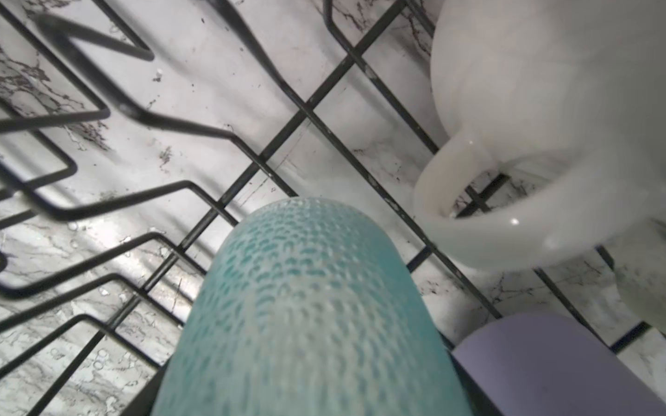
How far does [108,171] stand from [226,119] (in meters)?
0.060

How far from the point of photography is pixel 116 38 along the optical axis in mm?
121

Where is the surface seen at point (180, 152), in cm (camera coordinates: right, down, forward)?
(-7.1, -2.4, 13.7)

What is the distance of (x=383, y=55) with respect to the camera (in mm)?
136

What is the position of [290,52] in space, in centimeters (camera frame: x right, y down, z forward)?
(-1.9, -6.3, 13.0)

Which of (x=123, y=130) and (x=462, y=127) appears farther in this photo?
(x=123, y=130)

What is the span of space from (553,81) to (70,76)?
170mm

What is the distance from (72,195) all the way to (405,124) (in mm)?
160

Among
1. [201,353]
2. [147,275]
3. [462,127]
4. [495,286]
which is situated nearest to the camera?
[201,353]

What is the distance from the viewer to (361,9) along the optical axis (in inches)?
5.08

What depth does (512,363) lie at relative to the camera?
0.438ft

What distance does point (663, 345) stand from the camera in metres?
0.201

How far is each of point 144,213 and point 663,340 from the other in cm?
29.4

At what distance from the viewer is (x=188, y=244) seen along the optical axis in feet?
0.484

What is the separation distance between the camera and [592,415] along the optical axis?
112 mm

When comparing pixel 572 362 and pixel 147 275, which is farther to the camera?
pixel 147 275

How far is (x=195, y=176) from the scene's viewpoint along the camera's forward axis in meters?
0.141

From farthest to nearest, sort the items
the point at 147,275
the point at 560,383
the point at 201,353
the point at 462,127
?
the point at 147,275
the point at 560,383
the point at 462,127
the point at 201,353

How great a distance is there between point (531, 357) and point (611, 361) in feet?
0.097

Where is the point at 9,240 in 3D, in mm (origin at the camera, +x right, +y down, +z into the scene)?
(-159, 15, 140)

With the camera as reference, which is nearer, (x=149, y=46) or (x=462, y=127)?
(x=462, y=127)

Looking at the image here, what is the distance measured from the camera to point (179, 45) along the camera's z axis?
0.124m

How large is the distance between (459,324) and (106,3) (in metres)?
0.223
